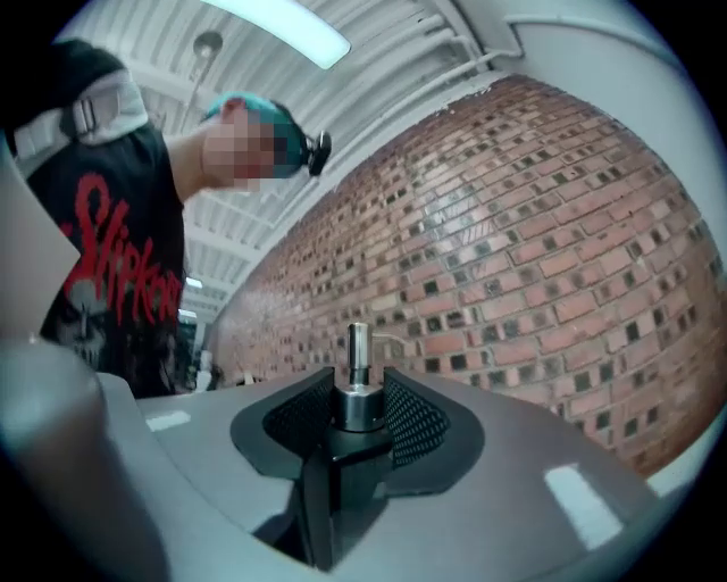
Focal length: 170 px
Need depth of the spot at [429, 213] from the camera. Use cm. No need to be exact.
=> Approx. 61cm.
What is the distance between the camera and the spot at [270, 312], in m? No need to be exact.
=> Approx. 1.35m.
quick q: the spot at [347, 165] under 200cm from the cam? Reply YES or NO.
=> YES.
